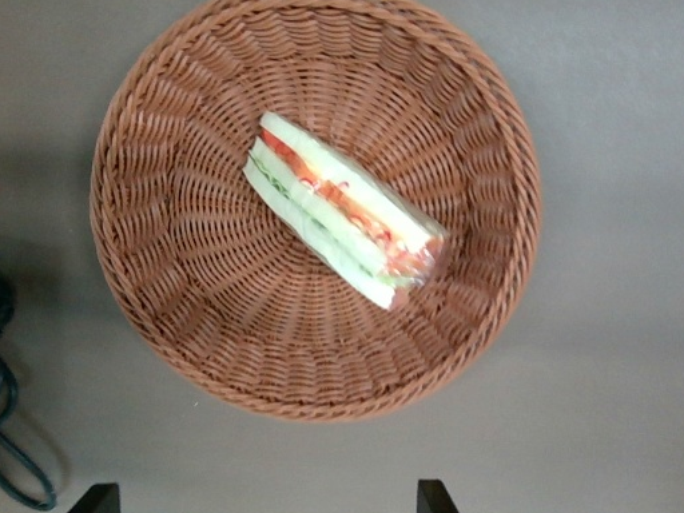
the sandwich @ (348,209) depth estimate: 11.4 in
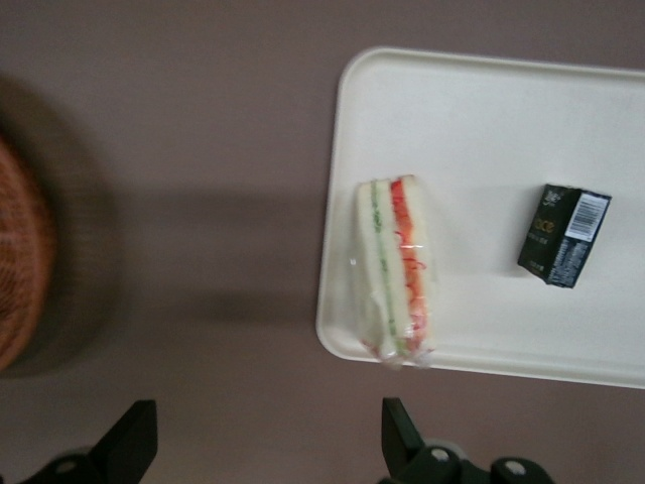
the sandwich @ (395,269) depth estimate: 11.3 in
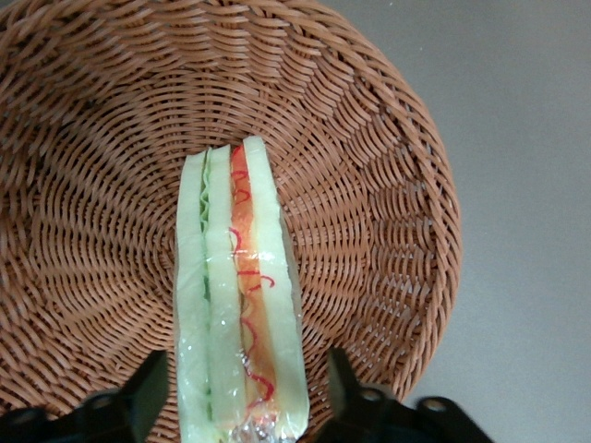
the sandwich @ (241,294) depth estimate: 5.9 in
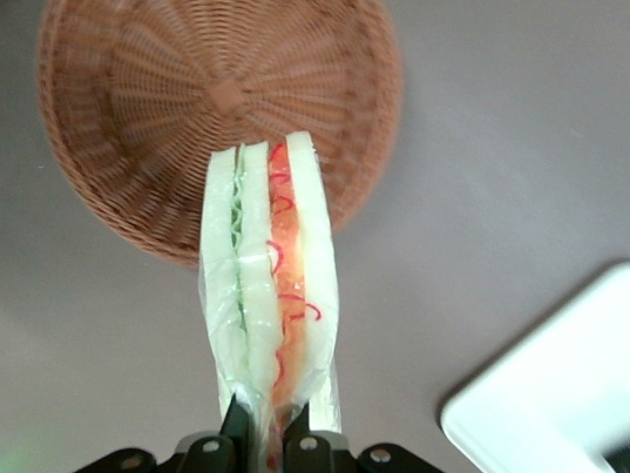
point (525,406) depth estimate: 18.5 in
